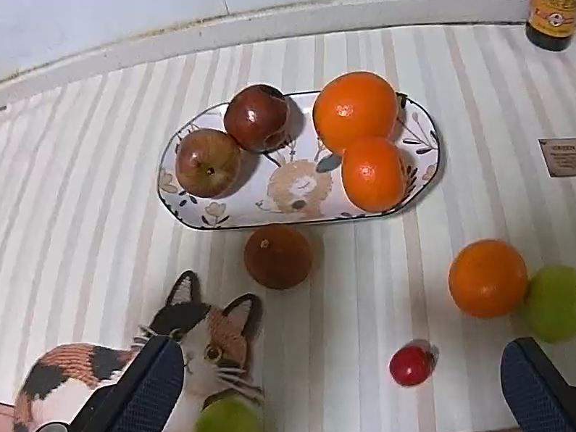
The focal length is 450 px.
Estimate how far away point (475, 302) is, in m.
0.324
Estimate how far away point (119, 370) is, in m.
0.360
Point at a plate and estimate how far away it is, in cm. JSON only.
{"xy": [293, 183], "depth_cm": 43.0}
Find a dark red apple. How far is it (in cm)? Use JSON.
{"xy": [208, 157], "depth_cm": 38.5}
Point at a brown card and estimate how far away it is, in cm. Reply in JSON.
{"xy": [566, 157], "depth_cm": 42.1}
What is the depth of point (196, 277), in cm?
40.0
